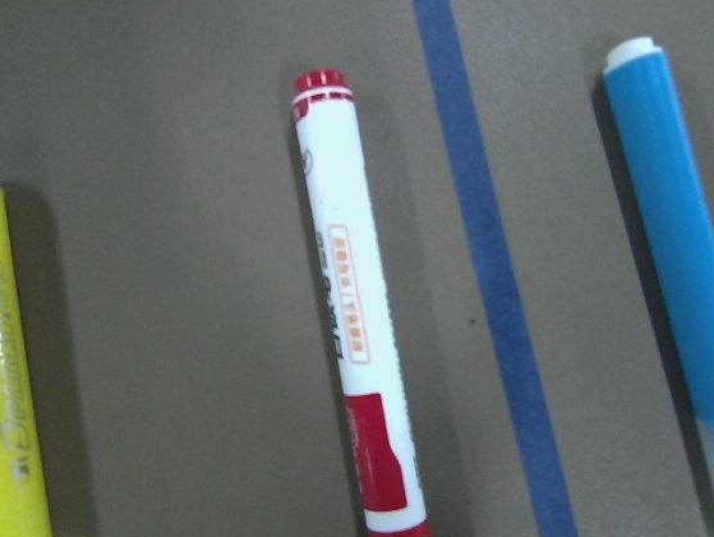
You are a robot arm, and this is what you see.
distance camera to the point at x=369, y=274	14.5 centimetres.
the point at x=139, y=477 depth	15.4 centimetres.
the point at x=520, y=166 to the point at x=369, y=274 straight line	5.2 centimetres.
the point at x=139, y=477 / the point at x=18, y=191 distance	8.2 centimetres.
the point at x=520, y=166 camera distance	15.9 centimetres.
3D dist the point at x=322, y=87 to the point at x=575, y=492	12.2 centimetres.
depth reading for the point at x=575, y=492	15.3 centimetres.
